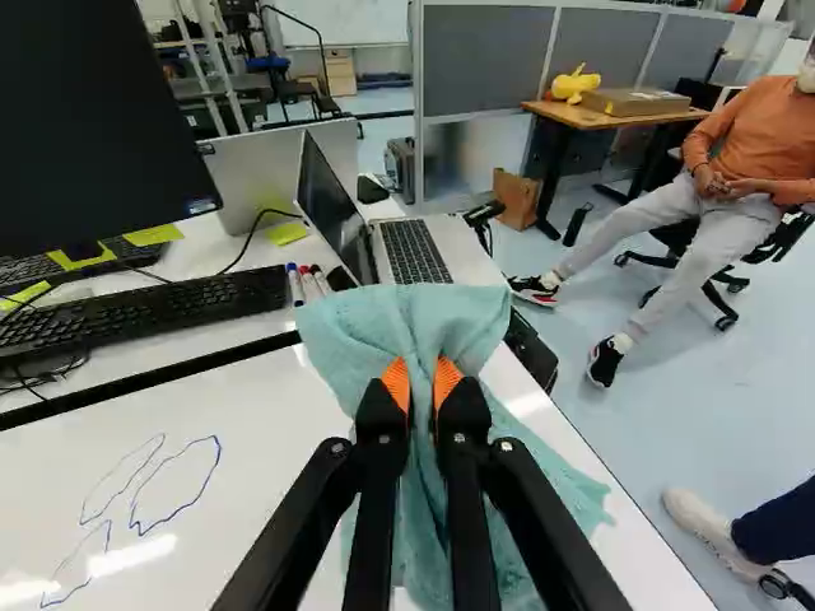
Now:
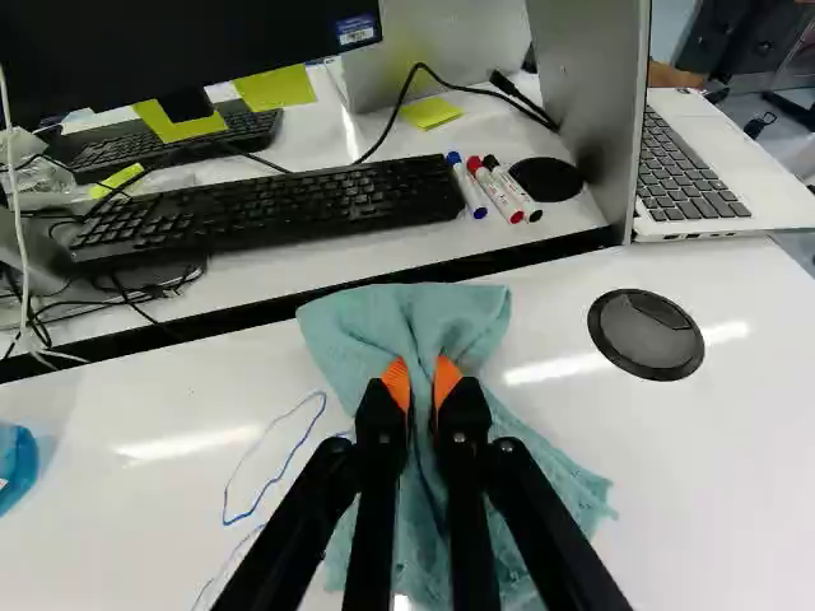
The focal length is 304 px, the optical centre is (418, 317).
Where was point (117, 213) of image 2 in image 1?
[23, 321]
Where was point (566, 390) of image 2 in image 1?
[326, 408]
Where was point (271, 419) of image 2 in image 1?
[123, 455]
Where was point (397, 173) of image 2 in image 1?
[245, 280]
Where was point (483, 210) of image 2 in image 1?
[300, 302]
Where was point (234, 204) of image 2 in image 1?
[117, 309]
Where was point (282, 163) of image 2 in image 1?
[164, 275]
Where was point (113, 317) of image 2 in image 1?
[13, 398]
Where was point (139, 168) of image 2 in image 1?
[46, 285]
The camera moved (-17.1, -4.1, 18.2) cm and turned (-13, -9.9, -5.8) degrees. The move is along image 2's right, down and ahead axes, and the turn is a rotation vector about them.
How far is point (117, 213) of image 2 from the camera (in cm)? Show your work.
Match in image 1: (23, 321)
Lens distortion: too large to triangulate
Depth ≈ 35.3 cm
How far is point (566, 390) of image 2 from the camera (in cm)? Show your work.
Match in image 1: (326, 408)
Lens distortion: small
With the camera's turn undone = (326, 408) rotated by (13, 9.9, 5.8) degrees = (379, 328)
Shift in x = 379 − 566 = -187 px
Pixels from centre = 379 − 418 = -39 px
Depth = (focal length × move right − pixels from centre × move ahead) / shift = (304 × (-17.1) − (-39) × 18.2) / (-187) = (-5198.4 − (-709.8)) / (-187) = -4488.6 / (-187) = 24.0 cm
